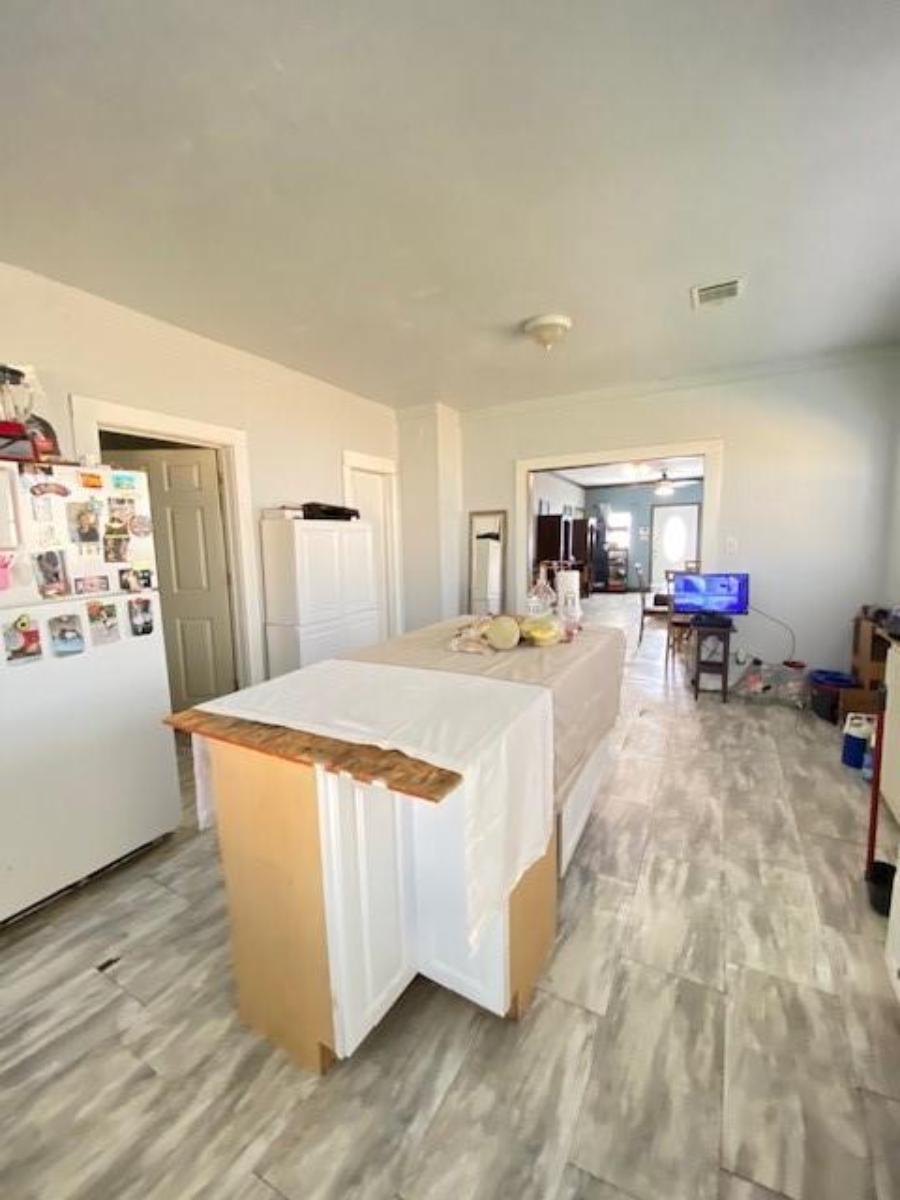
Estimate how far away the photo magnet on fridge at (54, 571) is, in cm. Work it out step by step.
Endpoints: (46, 550), (56, 597)
True size ≈ 17.6 cm
Size in pixels = √((56 - 46)² + (597 - 550)²) = 48 px
Focal length ≈ 490 px
Depth = focal length · true size / size in pixels = 490 · 17.6 / 48 = 179.7 cm
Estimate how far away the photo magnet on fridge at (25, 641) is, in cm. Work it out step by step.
Endpoints: (22, 614), (22, 661)
True size ≈ 16.8 cm
Size in pixels = 661 - 614 = 47 px
Depth = focal length · true size / size in pixels = 490 · 16.8 / 47 = 175.1 cm
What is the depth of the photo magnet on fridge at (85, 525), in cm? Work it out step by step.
Endpoints: (85, 501), (85, 543)
True size ≈ 16.1 cm
Size in pixels = 543 - 501 = 42 px
Depth = focal length · true size / size in pixels = 490 · 16.1 / 42 = 187.8 cm
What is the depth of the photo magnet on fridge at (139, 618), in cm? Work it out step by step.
Endpoints: (139, 596), (143, 636)
True size ≈ 17.3 cm
Size in pixels = √((143 - 139)² + (636 - 596)²) = 40 px
Depth = focal length · true size / size in pixels = 490 · 17.3 / 40 = 211.9 cm
